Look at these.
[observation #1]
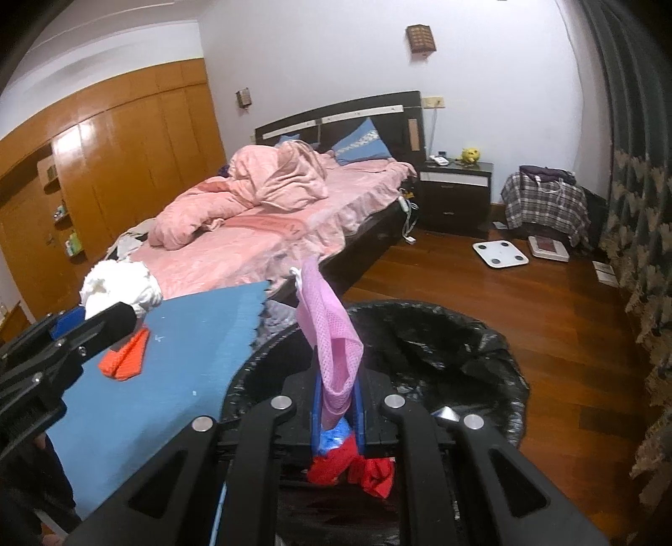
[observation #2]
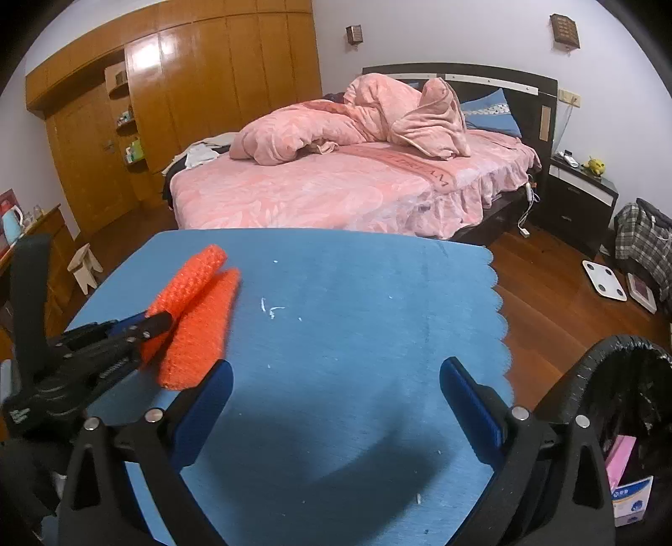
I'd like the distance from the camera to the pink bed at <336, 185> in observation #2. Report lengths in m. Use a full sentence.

From where the picture was taken, the pink bed at <336, 185> in observation #2 is about 0.63 m away.

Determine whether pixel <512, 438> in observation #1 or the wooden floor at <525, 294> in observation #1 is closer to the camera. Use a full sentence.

Of pixel <512, 438> in observation #1 and the wooden floor at <525, 294> in observation #1, nearest the camera position is pixel <512, 438> in observation #1.

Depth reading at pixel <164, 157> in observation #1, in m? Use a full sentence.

Judging by eye, pixel <164, 157> in observation #1 is 2.45 m from the camera.

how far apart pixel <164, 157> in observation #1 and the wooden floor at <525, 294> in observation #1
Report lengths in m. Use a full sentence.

Pixel <164, 157> in observation #1 and the wooden floor at <525, 294> in observation #1 are 3.83 m apart.

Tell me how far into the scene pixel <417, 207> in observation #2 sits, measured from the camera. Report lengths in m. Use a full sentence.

The camera sees pixel <417, 207> in observation #2 at a depth of 0.65 m.

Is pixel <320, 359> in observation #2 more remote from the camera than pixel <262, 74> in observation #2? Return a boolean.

false

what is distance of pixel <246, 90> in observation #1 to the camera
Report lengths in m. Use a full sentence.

In camera coordinates, pixel <246, 90> in observation #1 has a depth of 2.29 m.

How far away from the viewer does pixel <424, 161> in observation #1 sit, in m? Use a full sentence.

Judging by eye, pixel <424, 161> in observation #1 is 1.71 m from the camera.

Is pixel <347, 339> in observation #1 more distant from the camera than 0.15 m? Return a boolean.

false

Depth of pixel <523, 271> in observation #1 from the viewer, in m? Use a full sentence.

The z-distance from the camera to pixel <523, 271> in observation #1 is 1.16 m.

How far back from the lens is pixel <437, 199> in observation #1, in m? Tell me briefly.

Pixel <437, 199> in observation #1 sits 1.56 m from the camera.

